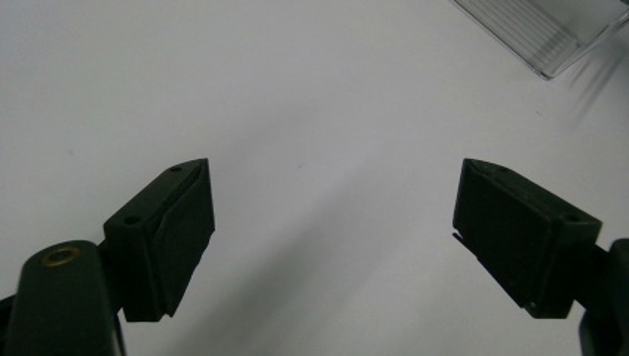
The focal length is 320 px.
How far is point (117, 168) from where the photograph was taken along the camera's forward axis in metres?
0.15

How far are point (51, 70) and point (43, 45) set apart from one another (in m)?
0.02

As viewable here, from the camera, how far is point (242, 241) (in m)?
0.15

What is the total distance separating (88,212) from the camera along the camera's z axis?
0.14 meters

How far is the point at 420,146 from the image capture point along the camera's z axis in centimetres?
20.8

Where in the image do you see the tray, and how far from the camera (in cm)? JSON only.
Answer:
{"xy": [543, 33], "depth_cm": 30.6}

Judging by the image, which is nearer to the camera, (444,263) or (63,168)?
(63,168)

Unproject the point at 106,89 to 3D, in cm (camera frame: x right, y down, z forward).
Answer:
(-11.0, -4.7, 16.9)

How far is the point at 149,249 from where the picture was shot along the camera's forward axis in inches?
2.65

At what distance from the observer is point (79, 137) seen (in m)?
0.15

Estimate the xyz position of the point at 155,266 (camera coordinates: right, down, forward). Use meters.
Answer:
(-0.034, 0.019, 0.069)

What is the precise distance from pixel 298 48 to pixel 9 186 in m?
0.17

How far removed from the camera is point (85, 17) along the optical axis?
18.5 centimetres

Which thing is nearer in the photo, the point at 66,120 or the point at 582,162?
the point at 66,120

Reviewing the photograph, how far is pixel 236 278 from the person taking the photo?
0.14 meters

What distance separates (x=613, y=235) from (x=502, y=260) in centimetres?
20.8

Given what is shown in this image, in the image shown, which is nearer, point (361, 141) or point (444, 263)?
point (444, 263)

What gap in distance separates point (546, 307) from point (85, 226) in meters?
0.17
